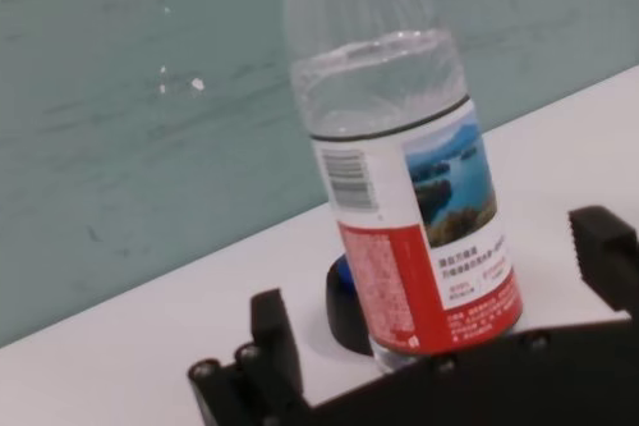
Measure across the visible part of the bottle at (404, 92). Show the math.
Physical size ≈ 6.2 cm
Edge pixels: (304, 124), (463, 74)
Size in pixels = √((463 - 304)² + (124 - 74)²) = 167 px
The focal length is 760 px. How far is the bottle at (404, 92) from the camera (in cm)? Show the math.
Depth = focal length · physical size / size in pixels = 760 · 6.2 / 167 = 28.2 cm
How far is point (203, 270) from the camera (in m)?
0.55
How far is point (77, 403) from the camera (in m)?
0.42
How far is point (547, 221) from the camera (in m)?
0.47
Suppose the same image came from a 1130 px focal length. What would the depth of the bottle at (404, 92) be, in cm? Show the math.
Depth = focal length · physical size / size in pixels = 1130 · 6.2 / 167 = 42.0 cm
